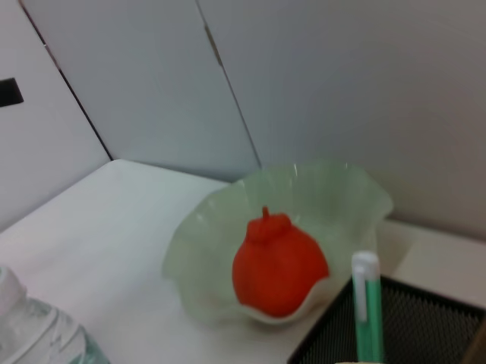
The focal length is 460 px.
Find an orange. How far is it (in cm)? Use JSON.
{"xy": [277, 265], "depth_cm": 38.2}
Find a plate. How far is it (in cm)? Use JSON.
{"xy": [190, 251], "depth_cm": 46.6}
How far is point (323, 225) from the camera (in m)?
0.487
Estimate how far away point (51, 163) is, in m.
0.812
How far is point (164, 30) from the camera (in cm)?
55.3
